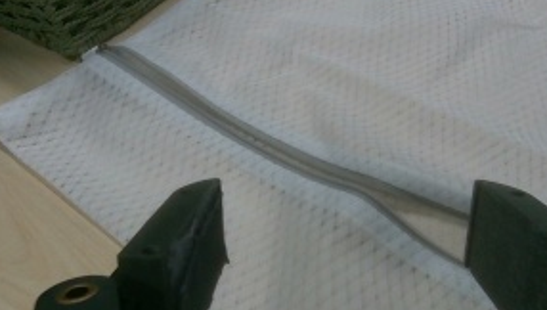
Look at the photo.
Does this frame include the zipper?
yes
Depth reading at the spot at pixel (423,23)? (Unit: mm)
279 millimeters
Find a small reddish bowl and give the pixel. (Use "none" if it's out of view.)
none
